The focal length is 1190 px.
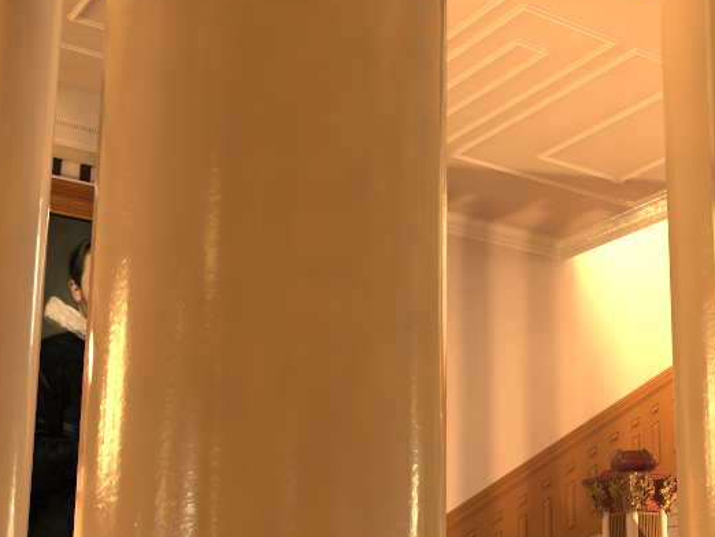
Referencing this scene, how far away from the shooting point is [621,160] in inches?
418

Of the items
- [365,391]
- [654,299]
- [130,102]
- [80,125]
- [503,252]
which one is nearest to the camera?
[365,391]

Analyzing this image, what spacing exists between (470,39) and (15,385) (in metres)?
5.29

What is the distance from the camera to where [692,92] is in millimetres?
1696

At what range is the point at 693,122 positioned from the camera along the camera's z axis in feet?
5.52

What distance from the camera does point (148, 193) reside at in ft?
3.67

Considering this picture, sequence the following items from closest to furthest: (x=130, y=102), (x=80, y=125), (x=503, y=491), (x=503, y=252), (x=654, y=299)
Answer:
(x=130, y=102), (x=80, y=125), (x=503, y=491), (x=503, y=252), (x=654, y=299)

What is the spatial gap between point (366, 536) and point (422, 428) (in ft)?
0.42

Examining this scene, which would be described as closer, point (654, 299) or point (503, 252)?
point (503, 252)

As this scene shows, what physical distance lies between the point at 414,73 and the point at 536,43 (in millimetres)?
7712

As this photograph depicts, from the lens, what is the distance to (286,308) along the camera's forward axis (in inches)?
41.5

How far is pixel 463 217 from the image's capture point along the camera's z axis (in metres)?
12.0

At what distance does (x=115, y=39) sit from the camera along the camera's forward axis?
48.0 inches

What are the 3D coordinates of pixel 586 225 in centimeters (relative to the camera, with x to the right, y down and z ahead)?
(236, -45, 1221)

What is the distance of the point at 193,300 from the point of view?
3.49ft

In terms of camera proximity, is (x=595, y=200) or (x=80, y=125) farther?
(x=595, y=200)

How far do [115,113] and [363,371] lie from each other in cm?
35

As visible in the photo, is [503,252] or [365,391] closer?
[365,391]

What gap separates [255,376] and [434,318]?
0.21m

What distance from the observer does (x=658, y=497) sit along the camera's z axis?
23.8 feet

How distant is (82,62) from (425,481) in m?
8.54

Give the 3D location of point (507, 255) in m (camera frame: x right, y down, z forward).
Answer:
(1.55, -0.14, 12.28)

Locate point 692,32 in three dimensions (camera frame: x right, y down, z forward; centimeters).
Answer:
(48, -34, 172)
